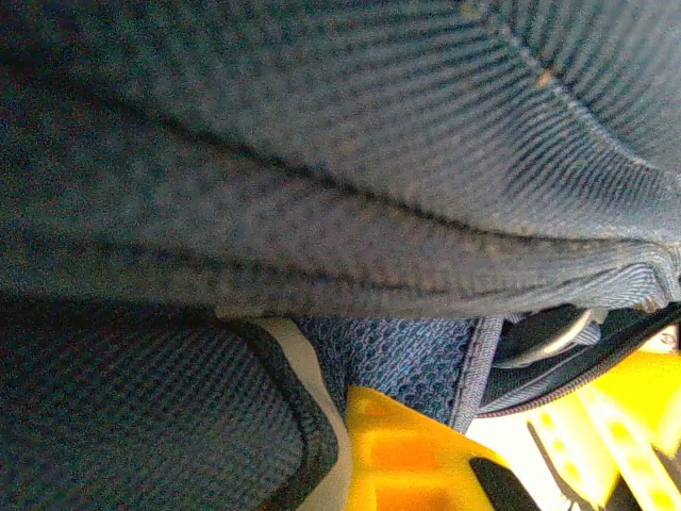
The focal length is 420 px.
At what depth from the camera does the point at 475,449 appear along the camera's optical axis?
0.07 metres

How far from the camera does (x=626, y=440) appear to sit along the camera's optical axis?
14.0 centimetres

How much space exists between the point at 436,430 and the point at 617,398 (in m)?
0.10

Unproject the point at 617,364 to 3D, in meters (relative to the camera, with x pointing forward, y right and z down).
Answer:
(0.143, 0.098, 0.036)

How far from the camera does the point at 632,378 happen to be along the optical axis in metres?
0.14

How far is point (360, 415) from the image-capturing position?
0.254ft

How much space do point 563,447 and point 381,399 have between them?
133 mm

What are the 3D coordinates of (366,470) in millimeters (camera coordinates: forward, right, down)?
(60, 5, 30)

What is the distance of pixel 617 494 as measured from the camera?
0.16 m

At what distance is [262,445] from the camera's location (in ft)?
0.22

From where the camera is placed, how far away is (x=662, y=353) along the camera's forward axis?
5.57 inches

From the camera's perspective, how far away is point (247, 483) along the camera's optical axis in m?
0.06

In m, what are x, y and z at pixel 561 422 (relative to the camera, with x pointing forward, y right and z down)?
(0.171, 0.094, 0.067)

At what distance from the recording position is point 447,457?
0.06 meters
